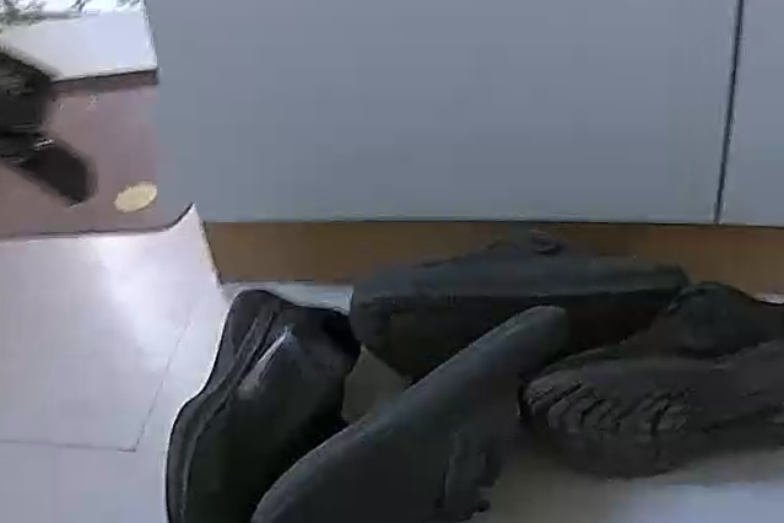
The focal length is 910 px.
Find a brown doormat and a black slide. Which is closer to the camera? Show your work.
Brown doormat: at (112, 127), depth ≈ 118.6 cm
Black slide: at (426, 459), depth ≈ 63.5 cm
Compare the depths: 63.5 < 118.6
Answer: black slide
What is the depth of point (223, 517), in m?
0.606
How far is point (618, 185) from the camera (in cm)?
78.5
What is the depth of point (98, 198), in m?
1.058
